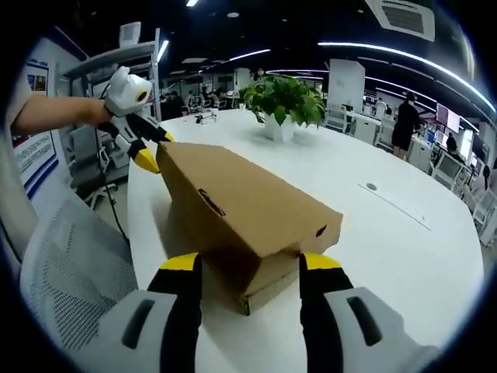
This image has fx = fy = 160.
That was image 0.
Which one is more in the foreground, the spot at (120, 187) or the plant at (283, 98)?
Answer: Pretty sure it's the plant at (283, 98).
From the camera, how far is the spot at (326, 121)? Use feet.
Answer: Looks like 9.7 feet.
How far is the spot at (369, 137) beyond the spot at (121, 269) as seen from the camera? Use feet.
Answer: About 6.8 feet.
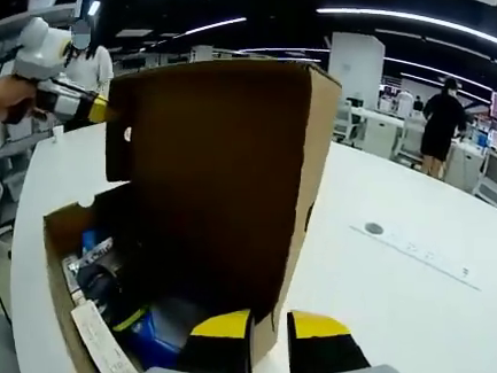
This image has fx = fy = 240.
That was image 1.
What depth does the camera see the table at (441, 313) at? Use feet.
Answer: I'd estimate 0.7 feet.
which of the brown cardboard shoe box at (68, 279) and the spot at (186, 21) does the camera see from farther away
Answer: The spot at (186, 21) is the farther one.
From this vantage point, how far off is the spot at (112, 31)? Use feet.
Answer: It's 14.7 feet away.
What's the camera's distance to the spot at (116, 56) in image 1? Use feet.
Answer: Approximately 17.5 feet.
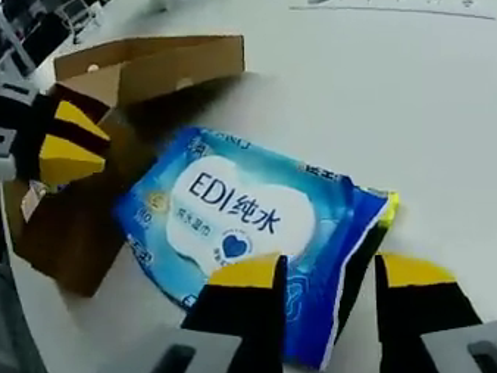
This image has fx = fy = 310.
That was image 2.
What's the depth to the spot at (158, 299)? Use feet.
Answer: It's roughly 0.7 feet from the lens.
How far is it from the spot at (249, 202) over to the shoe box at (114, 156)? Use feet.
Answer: Estimated: 0.4 feet.
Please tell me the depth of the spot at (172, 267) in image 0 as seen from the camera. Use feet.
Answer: It's roughly 0.3 feet from the lens.
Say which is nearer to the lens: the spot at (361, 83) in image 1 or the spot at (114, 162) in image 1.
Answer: The spot at (114, 162) in image 1, I think.
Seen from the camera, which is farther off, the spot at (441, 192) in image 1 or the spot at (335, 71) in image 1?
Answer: I think the spot at (335, 71) in image 1.
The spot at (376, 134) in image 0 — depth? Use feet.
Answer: Estimated at 7.1 feet.
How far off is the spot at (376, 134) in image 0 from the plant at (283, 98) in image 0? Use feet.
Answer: Just about 8.9 feet.
